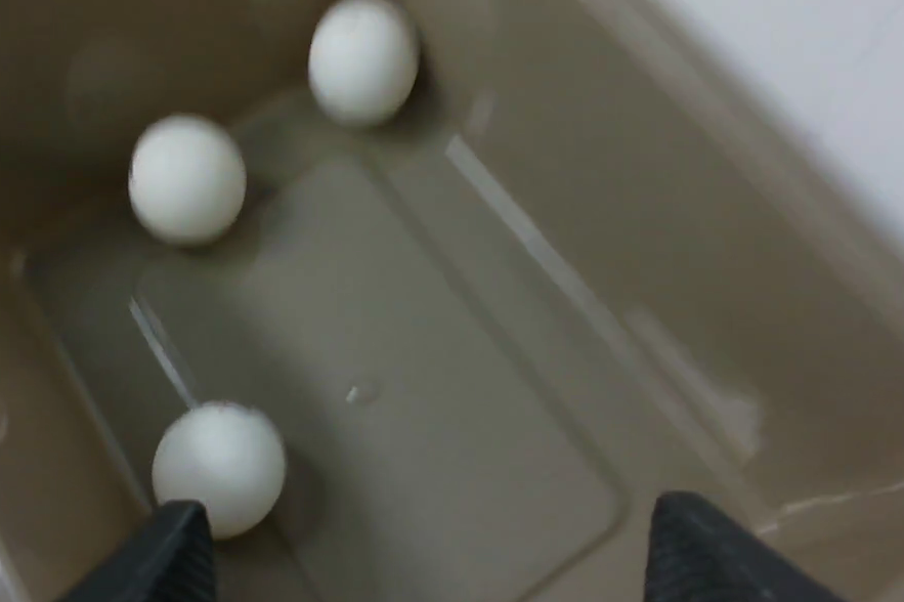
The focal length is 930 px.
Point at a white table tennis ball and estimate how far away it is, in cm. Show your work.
Location: (220, 456)
Opposite edges: (168, 429), (275, 499)
Span in the image = sqrt((275 - 168)^2 + (499 - 429)^2) = 128 px
Physical span ≈ 3.9 cm
Distance = focal length * physical span / span in the image = 930 * 3.9 / 128 = 28.3 cm
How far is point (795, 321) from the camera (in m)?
0.255
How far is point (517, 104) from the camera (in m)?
0.315
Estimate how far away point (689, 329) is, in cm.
29.5
